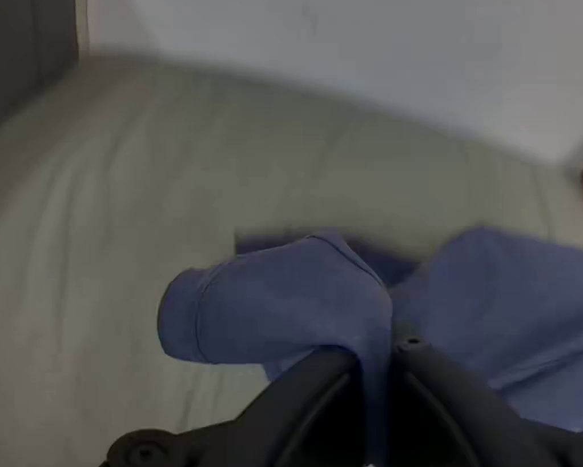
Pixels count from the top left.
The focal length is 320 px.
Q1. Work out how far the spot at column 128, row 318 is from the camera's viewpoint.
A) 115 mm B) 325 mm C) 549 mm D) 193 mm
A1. B) 325 mm

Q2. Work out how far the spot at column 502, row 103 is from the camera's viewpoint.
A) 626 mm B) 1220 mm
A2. A) 626 mm

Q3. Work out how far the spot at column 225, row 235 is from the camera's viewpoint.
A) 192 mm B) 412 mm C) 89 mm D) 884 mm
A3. B) 412 mm

